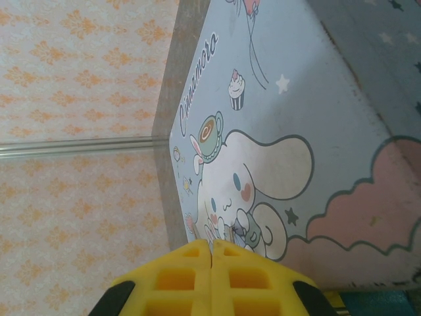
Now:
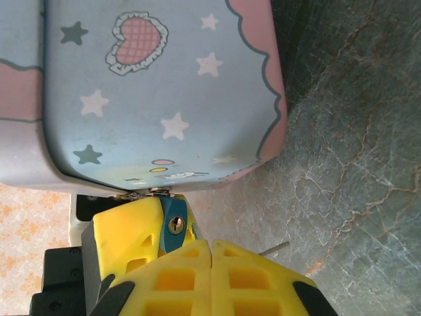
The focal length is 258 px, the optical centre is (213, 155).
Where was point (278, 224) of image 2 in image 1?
out of view
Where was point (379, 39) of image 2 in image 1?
out of view
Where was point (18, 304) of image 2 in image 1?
out of view
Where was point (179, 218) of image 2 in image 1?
moved
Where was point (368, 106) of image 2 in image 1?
out of view
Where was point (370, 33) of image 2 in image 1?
out of view
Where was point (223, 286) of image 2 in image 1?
on the gripper
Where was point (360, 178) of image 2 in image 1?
out of view
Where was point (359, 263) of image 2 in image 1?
out of view
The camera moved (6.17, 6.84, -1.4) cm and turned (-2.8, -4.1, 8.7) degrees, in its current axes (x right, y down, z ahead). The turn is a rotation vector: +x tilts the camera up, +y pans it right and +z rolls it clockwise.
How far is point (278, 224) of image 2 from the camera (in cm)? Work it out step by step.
In image 1: out of view, so can't triangulate
Depth ~ 19.3 cm
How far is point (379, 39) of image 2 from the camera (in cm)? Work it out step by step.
In image 1: out of view, so can't triangulate
Depth ~ 8.9 cm
